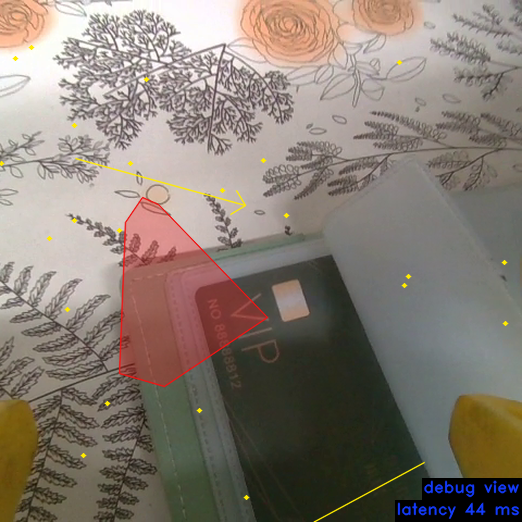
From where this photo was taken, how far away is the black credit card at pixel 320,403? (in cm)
11.4 cm
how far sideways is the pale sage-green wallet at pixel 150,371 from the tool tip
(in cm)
2.5 cm to the left
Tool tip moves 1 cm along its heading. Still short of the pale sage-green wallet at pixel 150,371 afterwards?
Yes
